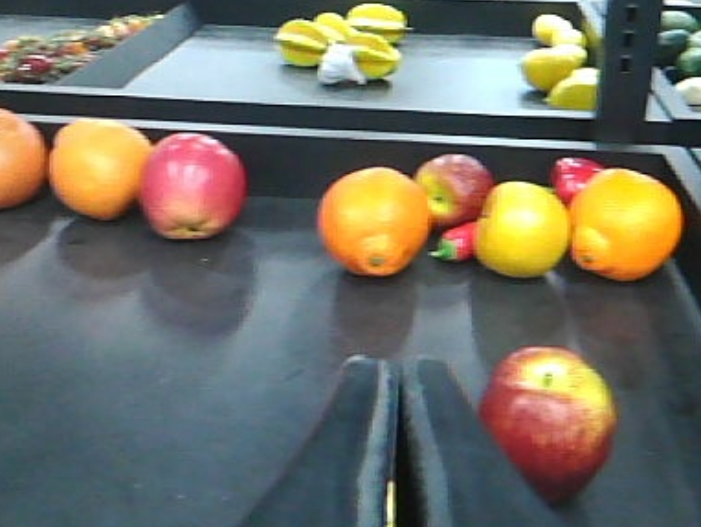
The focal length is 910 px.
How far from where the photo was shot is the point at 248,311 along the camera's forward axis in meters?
0.726

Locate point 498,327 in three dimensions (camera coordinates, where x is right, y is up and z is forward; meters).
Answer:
(0.115, -0.050, 0.706)

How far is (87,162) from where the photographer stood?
0.841 m

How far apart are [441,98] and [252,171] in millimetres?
433

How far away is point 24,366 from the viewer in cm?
65.4

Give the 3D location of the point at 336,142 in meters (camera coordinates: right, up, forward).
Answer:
(-0.014, 0.122, 0.911)

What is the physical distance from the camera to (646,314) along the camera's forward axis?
0.728 meters

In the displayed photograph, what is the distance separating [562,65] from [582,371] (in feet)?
2.798

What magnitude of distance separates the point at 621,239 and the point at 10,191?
1.865 ft

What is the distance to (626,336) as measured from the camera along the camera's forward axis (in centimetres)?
69.6

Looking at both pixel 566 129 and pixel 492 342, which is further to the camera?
pixel 566 129

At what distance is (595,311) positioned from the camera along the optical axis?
0.731 metres

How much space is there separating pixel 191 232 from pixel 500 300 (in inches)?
11.17

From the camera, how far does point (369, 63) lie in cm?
132.8

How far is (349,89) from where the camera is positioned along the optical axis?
130.8 centimetres

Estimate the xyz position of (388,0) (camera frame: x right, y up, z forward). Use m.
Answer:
(0.067, 0.475, 1.617)

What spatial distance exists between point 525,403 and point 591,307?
10.63 inches

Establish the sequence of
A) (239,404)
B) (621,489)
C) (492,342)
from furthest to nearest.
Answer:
1. (492,342)
2. (239,404)
3. (621,489)

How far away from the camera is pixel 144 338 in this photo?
27.03 inches

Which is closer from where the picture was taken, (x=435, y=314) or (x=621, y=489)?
(x=621, y=489)

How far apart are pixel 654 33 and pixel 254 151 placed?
16.46 inches

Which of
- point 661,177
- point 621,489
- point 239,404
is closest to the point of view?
point 621,489

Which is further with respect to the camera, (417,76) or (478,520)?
(417,76)
